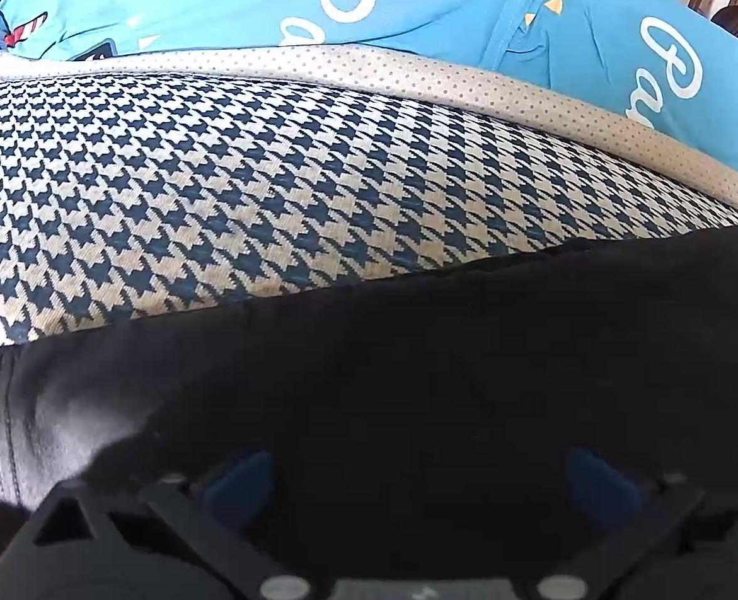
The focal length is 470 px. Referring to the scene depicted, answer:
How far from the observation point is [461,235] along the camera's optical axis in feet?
0.850

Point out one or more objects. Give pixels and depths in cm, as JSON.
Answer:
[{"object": "cover", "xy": [222, 189], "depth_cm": 25.7}]

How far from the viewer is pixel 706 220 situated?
1.095ft

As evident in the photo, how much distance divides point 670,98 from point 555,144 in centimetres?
15.0

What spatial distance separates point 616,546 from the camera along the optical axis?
6.4cm

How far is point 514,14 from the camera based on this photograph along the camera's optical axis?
346mm

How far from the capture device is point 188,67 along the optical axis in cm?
36.2

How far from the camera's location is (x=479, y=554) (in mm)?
139

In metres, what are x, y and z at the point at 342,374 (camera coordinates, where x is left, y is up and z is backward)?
(0.010, -0.028, -0.176)

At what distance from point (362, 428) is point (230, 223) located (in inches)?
5.34

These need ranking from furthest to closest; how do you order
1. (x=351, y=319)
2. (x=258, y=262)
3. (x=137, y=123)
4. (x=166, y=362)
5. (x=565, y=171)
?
1. (x=565, y=171)
2. (x=137, y=123)
3. (x=258, y=262)
4. (x=351, y=319)
5. (x=166, y=362)

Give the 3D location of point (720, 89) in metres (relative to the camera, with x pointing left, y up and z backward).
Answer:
(-0.350, 0.230, -0.346)

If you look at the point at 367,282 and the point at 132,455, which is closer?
the point at 132,455

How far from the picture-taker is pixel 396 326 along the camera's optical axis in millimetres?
194

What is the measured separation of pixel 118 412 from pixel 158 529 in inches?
3.25

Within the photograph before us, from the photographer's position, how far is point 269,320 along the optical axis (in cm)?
18.4

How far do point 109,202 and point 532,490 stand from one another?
26.2cm

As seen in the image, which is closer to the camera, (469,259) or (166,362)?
(166,362)
